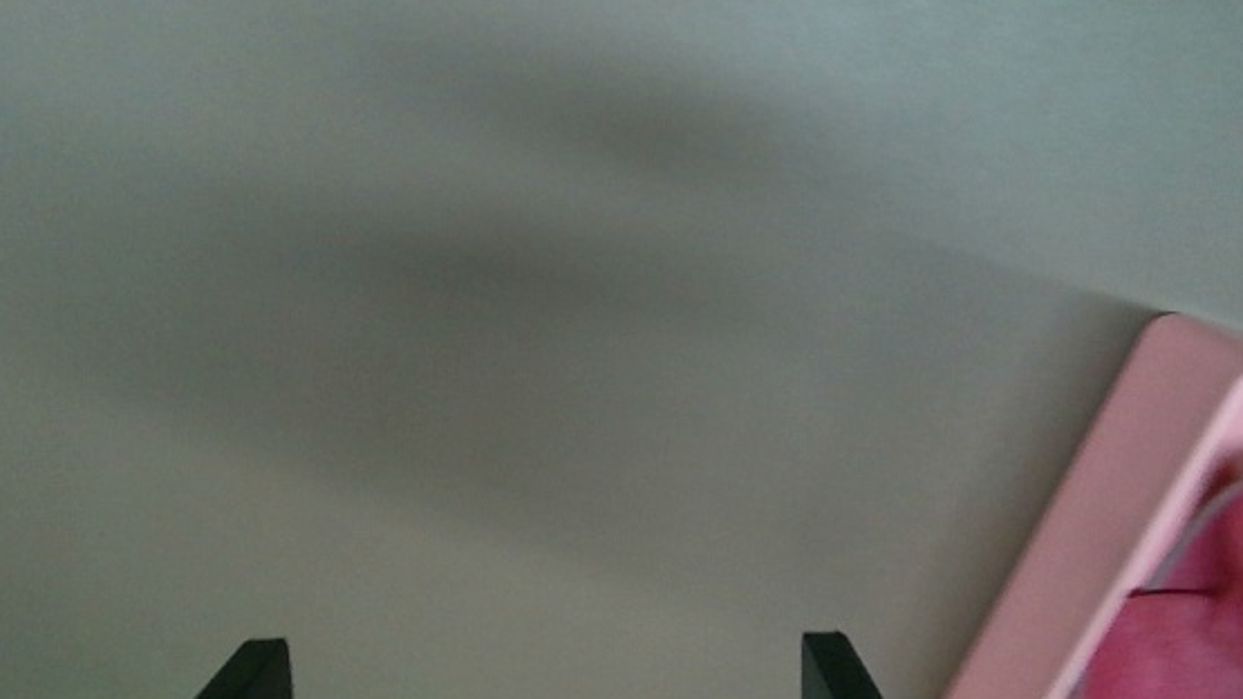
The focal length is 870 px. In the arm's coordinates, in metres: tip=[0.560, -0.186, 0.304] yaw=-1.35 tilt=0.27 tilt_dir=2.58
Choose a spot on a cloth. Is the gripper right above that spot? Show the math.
Cloth: at (1201, 677)
Spot straight below the gripper: (695, 269)
Gap right in the picture: about 0.261 m
Gap up in the picture: about -0.192 m
Picture right, in the arm's axes = (cos(yaw), sin(yaw)) = (cos(-1.35), sin(-1.35)) = (0.219, -0.976)
Picture up, in the arm's axes = (-sin(yaw), cos(yaw)) = (0.976, 0.219)
Move = gap right * picture right + gap up * picture up = 0.261 * (0.219, -0.976) + (-0.192) * (0.976, 0.219) = (-0.130, -0.297) m
Goal = tip + move = (0.560, -0.186) + (-0.130, -0.297) = (0.430, -0.483) m
Length of the move = sqrt((-0.130)^2 + (-0.297)^2) = 0.324 m
Lined up (within 0.02 m)? 0.324 >= 0.02, so no
